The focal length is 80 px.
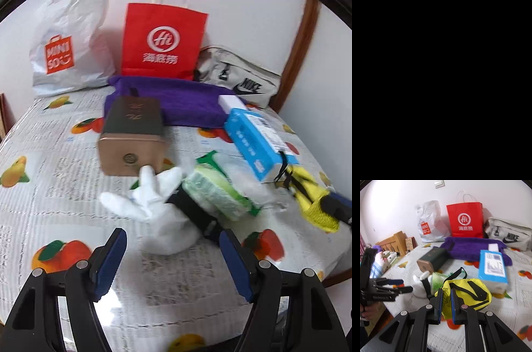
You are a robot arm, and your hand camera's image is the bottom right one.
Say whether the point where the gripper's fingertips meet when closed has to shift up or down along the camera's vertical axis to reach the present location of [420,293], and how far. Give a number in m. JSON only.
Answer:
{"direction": "down", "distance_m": 0.047}

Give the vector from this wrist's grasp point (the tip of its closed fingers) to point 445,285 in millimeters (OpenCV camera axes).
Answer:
(-3, -10, 6)

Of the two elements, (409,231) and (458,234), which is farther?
(409,231)

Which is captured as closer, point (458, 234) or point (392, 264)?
point (458, 234)

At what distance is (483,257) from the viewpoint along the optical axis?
0.264 metres

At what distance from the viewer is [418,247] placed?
2.025 feet

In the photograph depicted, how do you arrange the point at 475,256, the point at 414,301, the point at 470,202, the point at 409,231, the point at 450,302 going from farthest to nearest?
1. the point at 409,231
2. the point at 470,202
3. the point at 475,256
4. the point at 414,301
5. the point at 450,302

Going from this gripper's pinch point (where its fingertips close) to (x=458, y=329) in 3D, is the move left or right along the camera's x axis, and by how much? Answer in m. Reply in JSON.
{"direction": "right", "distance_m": 0.027}

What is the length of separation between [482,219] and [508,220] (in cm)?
18.1

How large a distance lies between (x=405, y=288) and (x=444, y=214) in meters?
0.669

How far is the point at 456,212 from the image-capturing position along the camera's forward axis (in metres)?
0.459

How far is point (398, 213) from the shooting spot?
2.530 feet

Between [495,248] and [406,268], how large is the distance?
18.18 inches

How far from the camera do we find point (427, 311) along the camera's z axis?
6.8 cm

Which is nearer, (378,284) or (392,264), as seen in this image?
(378,284)

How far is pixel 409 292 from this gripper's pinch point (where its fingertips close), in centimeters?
11.5

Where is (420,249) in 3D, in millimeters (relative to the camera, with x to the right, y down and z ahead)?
(-188, -122, 573)

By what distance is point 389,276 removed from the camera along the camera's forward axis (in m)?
0.378

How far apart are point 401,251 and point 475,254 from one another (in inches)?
40.33

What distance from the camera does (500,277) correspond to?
0.602 feet

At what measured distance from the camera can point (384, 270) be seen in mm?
896

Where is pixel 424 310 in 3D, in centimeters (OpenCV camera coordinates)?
(-2.1, 4.3, 6.8)

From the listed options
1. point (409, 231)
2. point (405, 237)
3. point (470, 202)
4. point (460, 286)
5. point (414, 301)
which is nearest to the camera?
point (460, 286)

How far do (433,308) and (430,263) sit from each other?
0.227m

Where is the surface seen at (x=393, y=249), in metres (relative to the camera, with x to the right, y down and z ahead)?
(-0.899, -0.294, 1.177)

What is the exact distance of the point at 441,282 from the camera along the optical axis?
8.98 inches

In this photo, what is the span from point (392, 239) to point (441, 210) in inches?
33.78
